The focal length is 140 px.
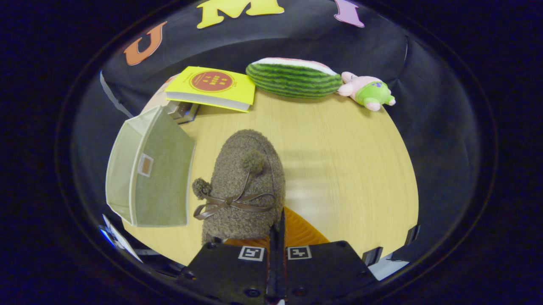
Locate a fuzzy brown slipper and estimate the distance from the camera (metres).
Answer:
(242, 186), 0.103 metres

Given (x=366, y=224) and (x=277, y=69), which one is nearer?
(x=366, y=224)

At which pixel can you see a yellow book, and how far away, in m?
(212, 87), 0.319 m

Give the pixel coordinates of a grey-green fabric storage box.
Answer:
(148, 178)

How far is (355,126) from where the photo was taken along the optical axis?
1.180ft

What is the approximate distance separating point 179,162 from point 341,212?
389 millimetres

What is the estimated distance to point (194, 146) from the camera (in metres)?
0.336

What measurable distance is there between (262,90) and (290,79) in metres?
0.161

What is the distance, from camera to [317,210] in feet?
0.818

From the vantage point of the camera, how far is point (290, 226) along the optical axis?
10.5cm

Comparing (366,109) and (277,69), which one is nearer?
(277,69)

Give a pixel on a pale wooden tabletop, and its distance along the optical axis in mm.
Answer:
[339, 169], 293 mm

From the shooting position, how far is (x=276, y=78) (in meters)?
0.320

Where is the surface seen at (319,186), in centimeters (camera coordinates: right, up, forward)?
(9.5, -8.0, 27.6)

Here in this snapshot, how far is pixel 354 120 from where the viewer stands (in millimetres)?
373

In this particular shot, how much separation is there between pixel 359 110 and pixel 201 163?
21.06 inches

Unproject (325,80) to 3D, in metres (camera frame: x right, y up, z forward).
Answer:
(0.137, 0.233, 0.306)

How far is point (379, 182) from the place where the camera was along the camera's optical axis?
26.9cm

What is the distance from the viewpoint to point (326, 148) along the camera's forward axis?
0.323 metres

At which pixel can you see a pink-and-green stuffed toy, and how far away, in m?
(368, 91), 0.307 m

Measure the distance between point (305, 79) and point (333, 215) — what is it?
1.255 ft

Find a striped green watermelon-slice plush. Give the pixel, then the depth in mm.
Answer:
[292,78], 306 mm

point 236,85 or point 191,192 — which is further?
point 236,85
